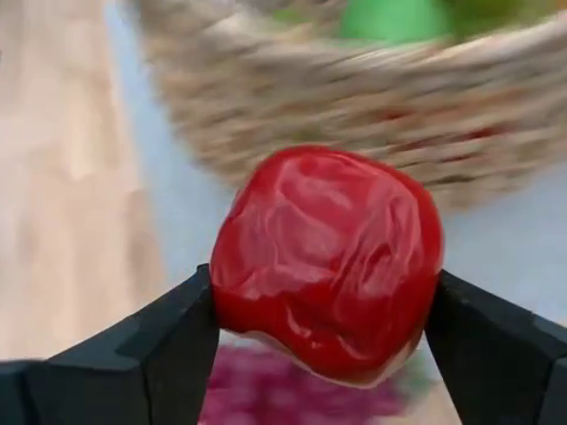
1. Find how much deeper the spot at pixel 34,254 is than the red apple at pixel 328,260 in this image. Roughly is fine.
9 in
2. how far the red apple at pixel 328,260 from the spot at pixel 60,203
Roughly is fine.
13 in
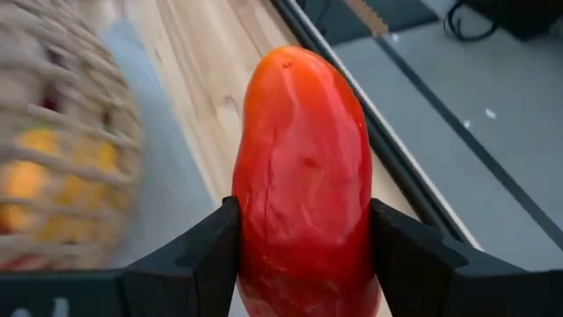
3. Find how much deeper the spot at pixel 223,147 is than the red-orange oblong fruit at pixel 303,176 in this image. Roughly is fine.
10 in
4. how far the spot at pixel 184,48 from the spot at pixel 258,191
Roughly is fine.
15 in
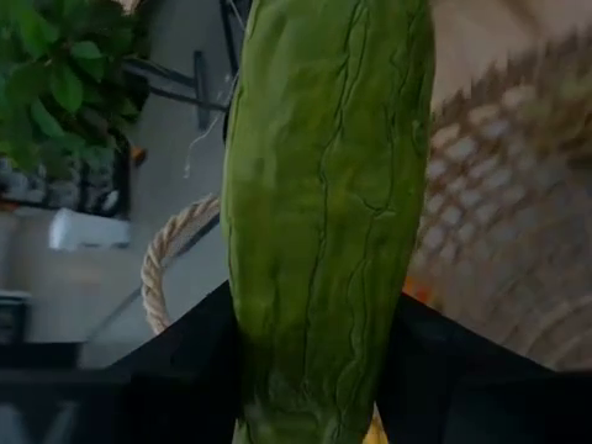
5. how far the long green vegetable at pixel 324,210 from the spot at pixel 189,54
Roughly is fine.
148 in
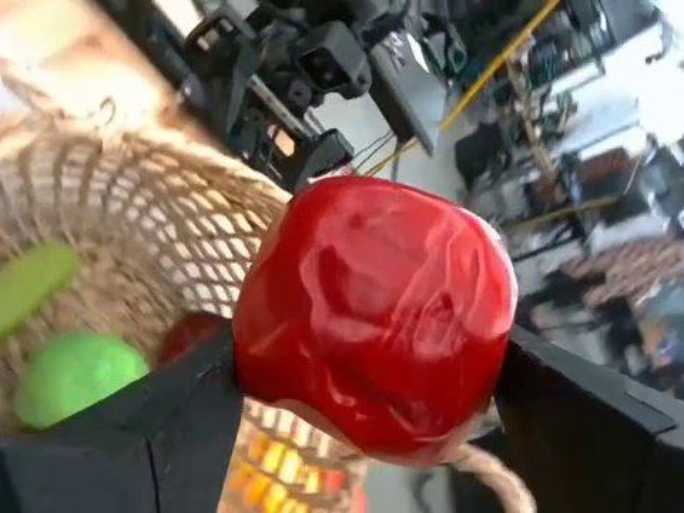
6. how far the red apple at pixel 372,321 from the spot at pixel 560,130
Roughly is fine.
201 in
